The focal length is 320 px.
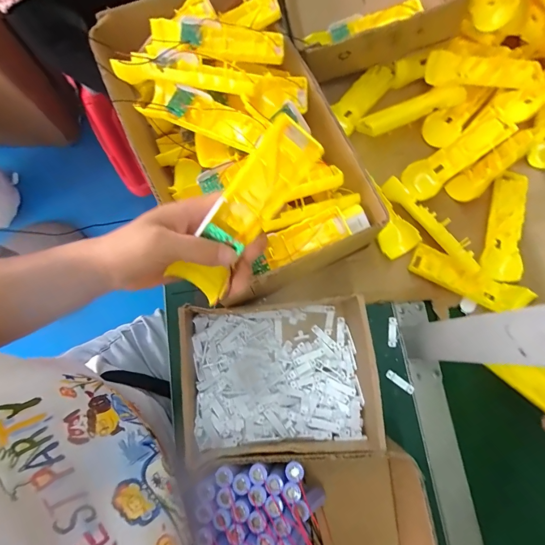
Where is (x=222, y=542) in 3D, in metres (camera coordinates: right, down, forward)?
(-0.049, 0.265, 0.314)

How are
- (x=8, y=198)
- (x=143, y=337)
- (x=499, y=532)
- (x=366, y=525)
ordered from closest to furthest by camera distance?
(x=366, y=525) < (x=499, y=532) < (x=143, y=337) < (x=8, y=198)

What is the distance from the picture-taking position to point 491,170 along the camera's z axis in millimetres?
433

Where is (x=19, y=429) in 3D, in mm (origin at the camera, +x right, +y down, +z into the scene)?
(-160, 100, 204)

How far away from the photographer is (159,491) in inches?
9.72

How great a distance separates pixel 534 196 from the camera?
18.06 inches

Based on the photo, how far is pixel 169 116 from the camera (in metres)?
0.379

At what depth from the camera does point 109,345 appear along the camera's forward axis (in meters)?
0.549

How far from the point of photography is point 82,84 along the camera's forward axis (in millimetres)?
801

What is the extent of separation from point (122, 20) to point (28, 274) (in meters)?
0.370

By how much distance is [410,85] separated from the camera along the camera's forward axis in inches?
19.42

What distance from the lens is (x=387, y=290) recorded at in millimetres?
425

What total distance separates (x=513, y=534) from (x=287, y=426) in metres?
0.329

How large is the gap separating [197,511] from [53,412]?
17.8cm

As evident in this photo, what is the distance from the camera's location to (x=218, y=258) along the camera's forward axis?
251 millimetres

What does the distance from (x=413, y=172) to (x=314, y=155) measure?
25.2cm

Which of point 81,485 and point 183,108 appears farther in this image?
point 183,108

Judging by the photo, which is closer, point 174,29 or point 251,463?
point 251,463

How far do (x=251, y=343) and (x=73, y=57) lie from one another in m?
0.750

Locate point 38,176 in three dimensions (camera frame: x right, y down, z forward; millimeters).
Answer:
(-928, -380, 1270)

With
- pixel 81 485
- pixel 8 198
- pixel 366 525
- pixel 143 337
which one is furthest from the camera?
pixel 8 198

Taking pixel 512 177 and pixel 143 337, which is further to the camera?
pixel 143 337

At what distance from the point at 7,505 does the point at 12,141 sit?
1.497 metres
